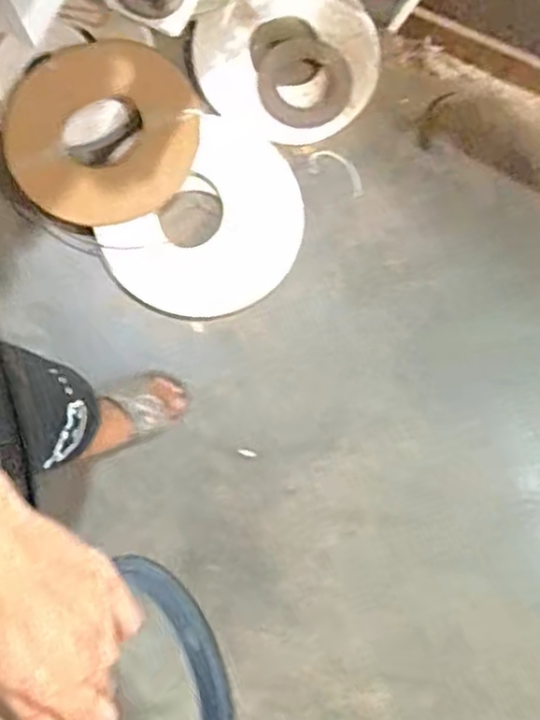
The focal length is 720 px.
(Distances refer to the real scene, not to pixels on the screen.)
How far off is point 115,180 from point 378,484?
81.6 cm

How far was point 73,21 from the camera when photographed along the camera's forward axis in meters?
1.411

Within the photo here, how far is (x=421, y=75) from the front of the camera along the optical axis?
1.624 metres

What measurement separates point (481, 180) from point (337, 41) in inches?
17.25

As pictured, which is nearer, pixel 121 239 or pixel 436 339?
pixel 121 239

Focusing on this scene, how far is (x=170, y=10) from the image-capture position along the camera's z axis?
93.0 centimetres

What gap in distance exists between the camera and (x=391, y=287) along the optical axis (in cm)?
160.6

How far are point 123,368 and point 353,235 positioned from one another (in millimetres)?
565

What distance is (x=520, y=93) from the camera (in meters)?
1.641

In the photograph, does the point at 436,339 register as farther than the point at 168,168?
Yes

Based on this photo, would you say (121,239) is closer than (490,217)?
Yes

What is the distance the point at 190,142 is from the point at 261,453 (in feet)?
2.178

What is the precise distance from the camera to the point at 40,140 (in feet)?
4.803

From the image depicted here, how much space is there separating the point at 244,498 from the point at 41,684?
3.810ft

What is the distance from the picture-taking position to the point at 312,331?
1575 mm

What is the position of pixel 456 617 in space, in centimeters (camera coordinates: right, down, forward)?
(33.0, 46.5, 159.9)

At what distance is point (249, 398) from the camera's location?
157.3 centimetres

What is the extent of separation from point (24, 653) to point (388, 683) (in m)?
1.282

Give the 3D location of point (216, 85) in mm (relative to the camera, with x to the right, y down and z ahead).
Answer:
(-113, -594, 1494)

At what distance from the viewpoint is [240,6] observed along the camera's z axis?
4.861ft

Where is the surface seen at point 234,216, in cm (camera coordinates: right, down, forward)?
(-7.9, -30.9, 152.0)
